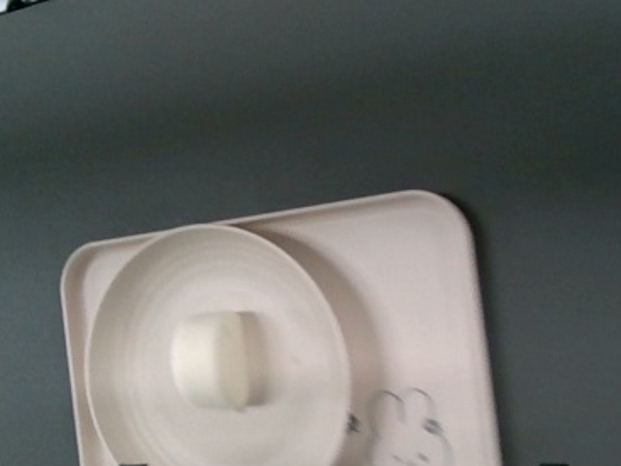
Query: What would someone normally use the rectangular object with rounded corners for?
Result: It is a tray, normally used for carrying or serving food and dishes.
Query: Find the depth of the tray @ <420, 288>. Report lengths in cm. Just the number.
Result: 39.8
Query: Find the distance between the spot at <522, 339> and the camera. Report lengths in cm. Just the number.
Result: 37.6
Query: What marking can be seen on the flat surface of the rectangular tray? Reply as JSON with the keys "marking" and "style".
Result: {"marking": "rabbit-like cartoon character", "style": "line drawing"}
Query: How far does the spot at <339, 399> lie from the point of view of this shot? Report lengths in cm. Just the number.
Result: 41.8
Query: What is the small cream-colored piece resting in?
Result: It is resting in a round, pale bowl or plate.
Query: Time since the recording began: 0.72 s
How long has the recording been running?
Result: 0.72 s
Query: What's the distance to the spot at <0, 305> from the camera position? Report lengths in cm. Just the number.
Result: 53.3
